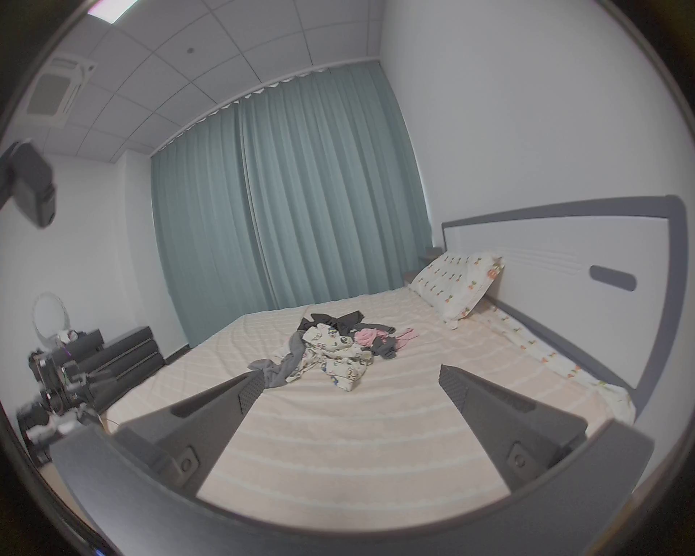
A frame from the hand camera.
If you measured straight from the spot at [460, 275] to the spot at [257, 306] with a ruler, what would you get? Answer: I'd say 6.1 ft.
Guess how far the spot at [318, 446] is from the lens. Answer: The depth is 1.2 ft.
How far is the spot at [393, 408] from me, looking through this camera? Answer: Depth: 1.4 ft.
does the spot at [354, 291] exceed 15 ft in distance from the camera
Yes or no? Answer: No
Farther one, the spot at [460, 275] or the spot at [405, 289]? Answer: That's the spot at [405, 289].
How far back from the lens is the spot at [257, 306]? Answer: Roughly 6.2 ft.
